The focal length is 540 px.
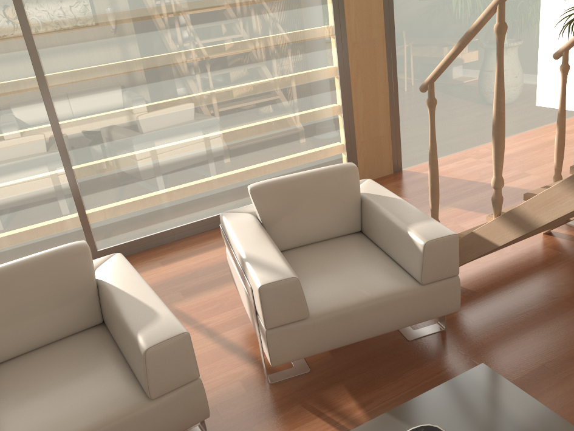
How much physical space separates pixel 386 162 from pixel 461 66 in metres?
1.11

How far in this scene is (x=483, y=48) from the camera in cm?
484

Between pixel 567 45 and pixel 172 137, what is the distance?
2513 mm

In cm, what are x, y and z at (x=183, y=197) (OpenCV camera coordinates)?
(-76, -13, 397)

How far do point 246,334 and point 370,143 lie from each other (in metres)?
2.35

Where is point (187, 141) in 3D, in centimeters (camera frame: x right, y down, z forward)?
(-71, -53, 386)

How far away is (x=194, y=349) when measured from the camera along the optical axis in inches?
108

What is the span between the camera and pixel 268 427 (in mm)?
2171

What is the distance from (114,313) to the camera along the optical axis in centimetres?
208

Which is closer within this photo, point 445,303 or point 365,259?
point 445,303

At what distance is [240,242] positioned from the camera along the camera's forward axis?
2.45m

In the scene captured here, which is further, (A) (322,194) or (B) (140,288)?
(A) (322,194)

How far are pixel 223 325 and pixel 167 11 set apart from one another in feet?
6.83

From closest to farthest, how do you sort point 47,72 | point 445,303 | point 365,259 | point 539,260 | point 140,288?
point 140,288 → point 445,303 → point 365,259 → point 539,260 → point 47,72

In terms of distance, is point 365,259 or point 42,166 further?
point 42,166

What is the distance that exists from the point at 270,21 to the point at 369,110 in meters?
1.13

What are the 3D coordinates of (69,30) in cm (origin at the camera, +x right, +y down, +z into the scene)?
(-134, -114, 333)

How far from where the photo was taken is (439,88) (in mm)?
4749

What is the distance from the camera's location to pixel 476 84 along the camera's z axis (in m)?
4.93

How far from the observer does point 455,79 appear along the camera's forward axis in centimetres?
480

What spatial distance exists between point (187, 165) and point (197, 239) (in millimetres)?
549

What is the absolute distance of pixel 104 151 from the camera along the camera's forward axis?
143 inches

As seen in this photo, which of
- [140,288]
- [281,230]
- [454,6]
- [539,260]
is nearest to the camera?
[140,288]
